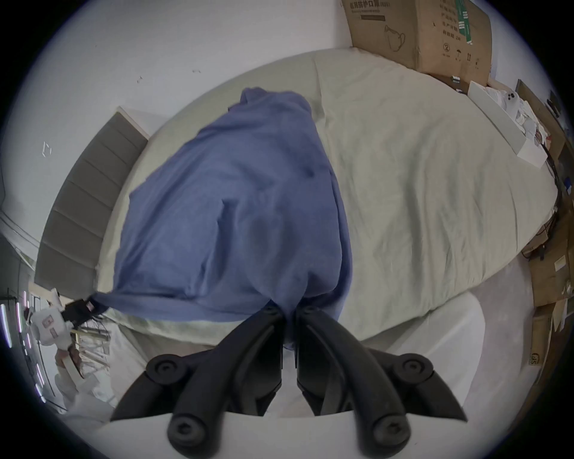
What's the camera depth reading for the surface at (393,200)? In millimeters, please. approximately 174 mm
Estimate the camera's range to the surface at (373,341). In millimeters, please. approximately 144 mm
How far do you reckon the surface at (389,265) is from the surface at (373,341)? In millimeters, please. approximately 87 mm
